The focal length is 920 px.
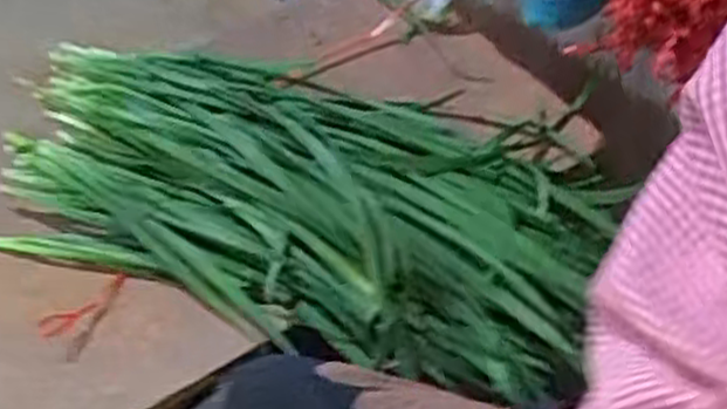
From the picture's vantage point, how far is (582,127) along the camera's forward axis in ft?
2.32

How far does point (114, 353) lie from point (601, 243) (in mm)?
340

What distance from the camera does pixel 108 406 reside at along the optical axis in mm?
592

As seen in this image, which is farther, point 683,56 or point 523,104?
point 523,104

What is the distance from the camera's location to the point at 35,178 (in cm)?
67.8

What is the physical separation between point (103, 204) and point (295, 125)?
146 mm

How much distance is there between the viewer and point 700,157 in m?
0.30

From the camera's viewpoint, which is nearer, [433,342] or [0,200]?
[433,342]

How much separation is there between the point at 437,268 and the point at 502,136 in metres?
0.14

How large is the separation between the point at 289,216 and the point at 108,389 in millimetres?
162

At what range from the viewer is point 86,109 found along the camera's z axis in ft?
2.23

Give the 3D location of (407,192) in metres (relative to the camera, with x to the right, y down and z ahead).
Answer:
(0.030, -0.008, 0.621)

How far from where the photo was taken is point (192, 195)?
0.65 meters

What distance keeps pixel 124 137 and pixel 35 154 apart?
68 mm

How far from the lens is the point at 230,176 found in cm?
64.0

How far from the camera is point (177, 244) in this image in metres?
0.64

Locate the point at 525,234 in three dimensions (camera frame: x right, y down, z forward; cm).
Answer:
(11.2, 2.1, 63.1)

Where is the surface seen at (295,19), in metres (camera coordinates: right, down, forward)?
(-0.059, -0.160, 0.805)

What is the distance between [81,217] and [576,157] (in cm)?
36.6

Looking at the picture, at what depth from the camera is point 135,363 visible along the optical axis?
0.61 metres

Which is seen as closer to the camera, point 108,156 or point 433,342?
point 433,342
